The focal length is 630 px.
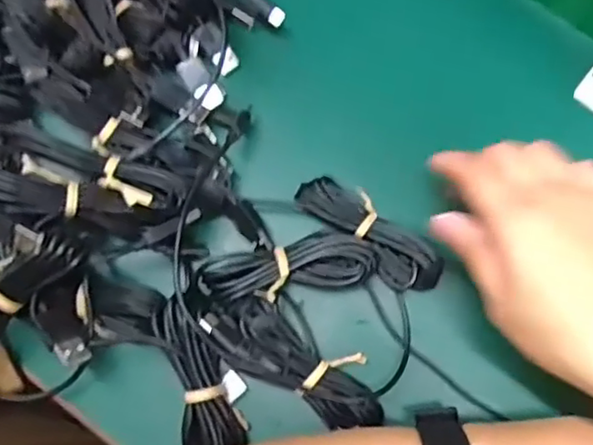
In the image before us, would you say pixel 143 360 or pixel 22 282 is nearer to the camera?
pixel 22 282

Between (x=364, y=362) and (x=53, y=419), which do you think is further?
(x=53, y=419)

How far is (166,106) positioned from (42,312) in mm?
126

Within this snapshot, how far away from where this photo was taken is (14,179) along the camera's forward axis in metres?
0.32

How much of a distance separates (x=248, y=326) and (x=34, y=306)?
0.328ft

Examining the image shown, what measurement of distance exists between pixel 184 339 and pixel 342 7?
224 mm

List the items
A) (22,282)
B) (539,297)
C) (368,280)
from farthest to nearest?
(368,280)
(22,282)
(539,297)

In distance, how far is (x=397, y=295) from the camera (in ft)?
1.12

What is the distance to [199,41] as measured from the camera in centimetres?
37.2

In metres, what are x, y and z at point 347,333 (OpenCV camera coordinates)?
(0.028, 0.060, 0.341)

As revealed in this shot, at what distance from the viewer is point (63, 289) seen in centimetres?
32.8

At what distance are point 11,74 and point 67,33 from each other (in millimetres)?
41

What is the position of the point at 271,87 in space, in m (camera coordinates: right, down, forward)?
(-0.014, -0.082, 0.384)

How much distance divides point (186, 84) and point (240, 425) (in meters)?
0.19

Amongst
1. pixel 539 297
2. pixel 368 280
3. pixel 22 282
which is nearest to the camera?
pixel 539 297

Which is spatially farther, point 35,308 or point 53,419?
point 53,419

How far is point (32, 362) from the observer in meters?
0.35

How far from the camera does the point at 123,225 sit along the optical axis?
35.5 centimetres

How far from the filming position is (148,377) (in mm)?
385

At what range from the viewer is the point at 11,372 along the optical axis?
1.111 feet

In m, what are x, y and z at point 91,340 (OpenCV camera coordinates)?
(-0.097, 0.057, 0.324)

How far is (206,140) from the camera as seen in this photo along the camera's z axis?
0.36 m

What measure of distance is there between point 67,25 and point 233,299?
0.17 metres
